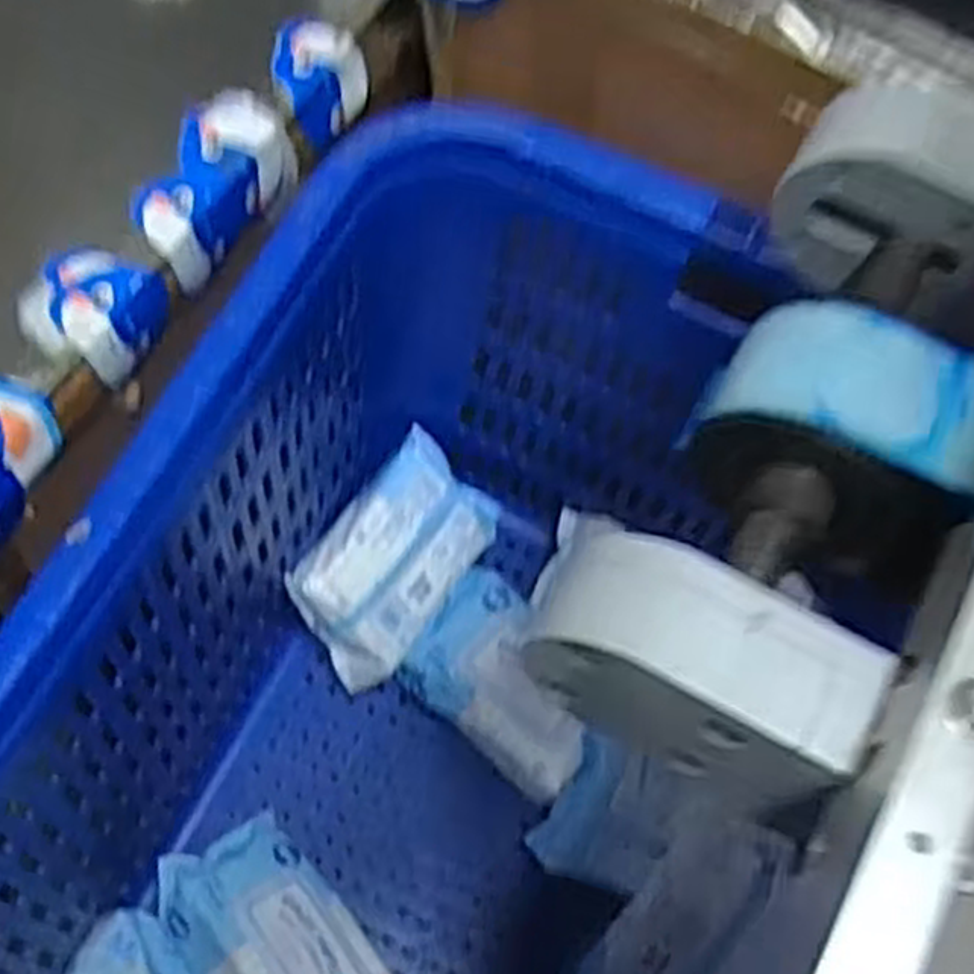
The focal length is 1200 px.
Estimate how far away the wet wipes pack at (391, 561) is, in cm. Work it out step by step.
Edge pixels: (489, 498), (336, 676)
Real span ≈ 17.7 cm
Span in pixels = √((489 − 336)² + (676 − 498)²) = 235 px
Distance from the camera = focal length × real span ÷ span in pixels = 1200 × 17.7 ÷ 235 = 90.4 cm
